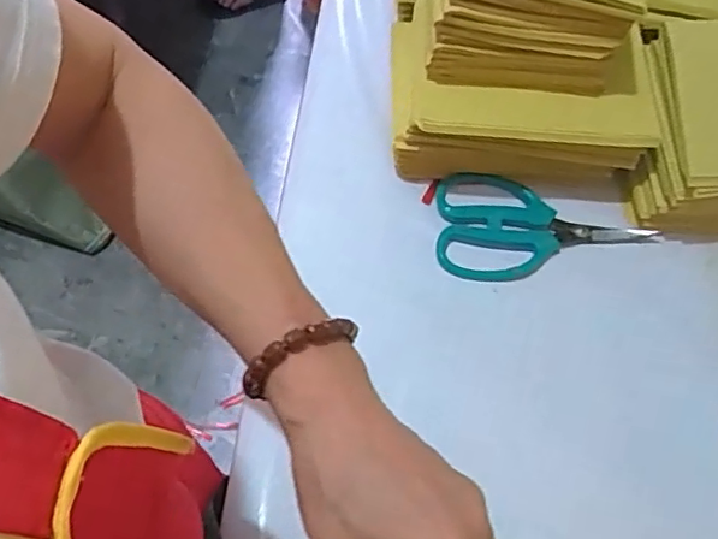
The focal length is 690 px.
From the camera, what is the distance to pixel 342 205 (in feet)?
1.652

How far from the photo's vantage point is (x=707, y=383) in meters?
0.449

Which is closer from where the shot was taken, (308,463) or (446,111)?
(308,463)

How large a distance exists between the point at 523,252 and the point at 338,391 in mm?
241

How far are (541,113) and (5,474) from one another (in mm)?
402

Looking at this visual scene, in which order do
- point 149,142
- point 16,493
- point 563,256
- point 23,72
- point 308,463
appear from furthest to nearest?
point 563,256 → point 149,142 → point 308,463 → point 23,72 → point 16,493

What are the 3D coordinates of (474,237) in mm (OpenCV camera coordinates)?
(81, -22, 487)

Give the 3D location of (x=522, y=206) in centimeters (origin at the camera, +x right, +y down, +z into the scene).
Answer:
(11.7, -4.5, 49.9)

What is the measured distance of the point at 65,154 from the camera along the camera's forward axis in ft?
1.054

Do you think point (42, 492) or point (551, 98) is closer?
point (42, 492)

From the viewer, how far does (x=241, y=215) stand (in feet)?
1.021

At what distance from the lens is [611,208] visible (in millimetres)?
513

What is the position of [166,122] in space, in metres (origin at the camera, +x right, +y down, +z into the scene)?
(-0.088, -0.067, 0.315)

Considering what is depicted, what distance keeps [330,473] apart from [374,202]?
10.72 inches

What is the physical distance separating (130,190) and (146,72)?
0.189 feet

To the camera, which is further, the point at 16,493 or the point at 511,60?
the point at 511,60

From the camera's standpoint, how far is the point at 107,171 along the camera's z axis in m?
0.306

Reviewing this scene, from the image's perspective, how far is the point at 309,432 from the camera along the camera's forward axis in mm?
273

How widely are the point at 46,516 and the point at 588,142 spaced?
0.405 meters

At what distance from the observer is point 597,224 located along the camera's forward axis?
50.2cm

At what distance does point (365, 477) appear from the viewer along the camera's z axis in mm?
262

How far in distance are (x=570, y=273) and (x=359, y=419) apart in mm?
250

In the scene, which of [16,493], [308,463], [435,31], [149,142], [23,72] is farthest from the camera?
[435,31]
